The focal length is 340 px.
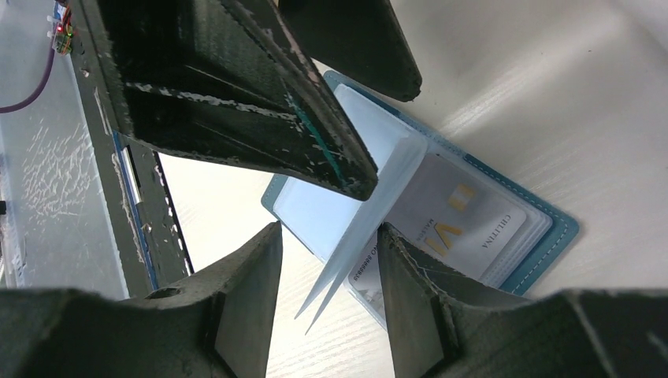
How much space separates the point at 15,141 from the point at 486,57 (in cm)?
78.8

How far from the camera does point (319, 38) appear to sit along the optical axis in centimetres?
16.1

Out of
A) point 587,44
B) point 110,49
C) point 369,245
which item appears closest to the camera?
point 110,49

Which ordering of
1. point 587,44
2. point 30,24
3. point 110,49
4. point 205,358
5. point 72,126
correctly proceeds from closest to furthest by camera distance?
1. point 205,358
2. point 110,49
3. point 587,44
4. point 72,126
5. point 30,24

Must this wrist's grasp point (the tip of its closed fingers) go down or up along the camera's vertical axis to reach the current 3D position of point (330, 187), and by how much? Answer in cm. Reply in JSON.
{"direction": "up", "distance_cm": 1.8}

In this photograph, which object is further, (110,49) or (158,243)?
(158,243)

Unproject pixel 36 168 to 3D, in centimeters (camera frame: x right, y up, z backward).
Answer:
(-47.8, 3.6, -54.6)

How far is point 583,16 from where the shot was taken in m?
0.144

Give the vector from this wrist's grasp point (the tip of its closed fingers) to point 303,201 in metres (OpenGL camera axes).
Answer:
(-0.017, 0.009, -0.068)

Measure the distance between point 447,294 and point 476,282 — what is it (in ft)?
0.055

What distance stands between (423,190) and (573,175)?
0.208 feet

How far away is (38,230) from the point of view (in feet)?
1.775

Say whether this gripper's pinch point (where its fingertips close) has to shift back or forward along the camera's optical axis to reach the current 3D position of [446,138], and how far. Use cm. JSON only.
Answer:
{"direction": "forward", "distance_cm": 2.7}

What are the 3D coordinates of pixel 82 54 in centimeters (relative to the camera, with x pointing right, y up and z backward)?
(-32.9, 17.8, -44.4)

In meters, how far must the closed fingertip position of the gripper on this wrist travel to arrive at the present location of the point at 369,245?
0.048

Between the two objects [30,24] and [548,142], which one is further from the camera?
[30,24]

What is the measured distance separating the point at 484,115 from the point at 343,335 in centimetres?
15.2

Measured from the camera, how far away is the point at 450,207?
161 mm

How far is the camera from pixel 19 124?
0.600m

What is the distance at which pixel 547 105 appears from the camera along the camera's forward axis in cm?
15.1

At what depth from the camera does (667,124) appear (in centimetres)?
12.9

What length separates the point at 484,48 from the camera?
16.6 centimetres

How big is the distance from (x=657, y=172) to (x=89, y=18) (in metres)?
0.194

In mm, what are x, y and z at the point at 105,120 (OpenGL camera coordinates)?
(-270, 83, -401)

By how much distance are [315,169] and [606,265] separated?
12.8 centimetres

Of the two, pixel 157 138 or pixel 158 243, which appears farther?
pixel 158 243

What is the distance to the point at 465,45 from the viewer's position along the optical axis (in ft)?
0.562
